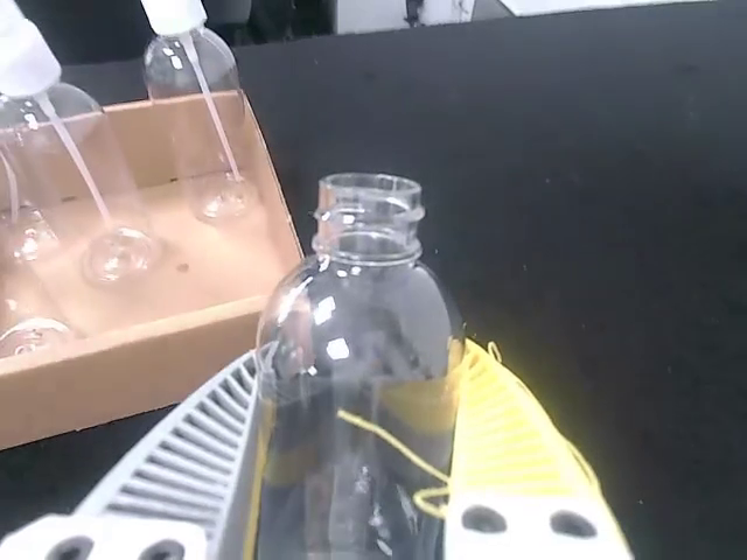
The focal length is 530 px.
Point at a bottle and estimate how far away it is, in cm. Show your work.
Location: (195, 93)
Endpoints: (157, 117), (242, 97)
Size in the image = √((242 - 157)² + (117 - 97)²) = 87 px
True size ≈ 4.0 cm
Distance from the camera = focal length · true size / size in the image = 530 · 4.0 / 87 = 24.4 cm
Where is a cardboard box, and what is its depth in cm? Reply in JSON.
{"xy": [161, 331], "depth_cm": 18.4}
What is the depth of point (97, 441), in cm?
22.0
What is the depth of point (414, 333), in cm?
10.0
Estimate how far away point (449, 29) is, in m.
0.481
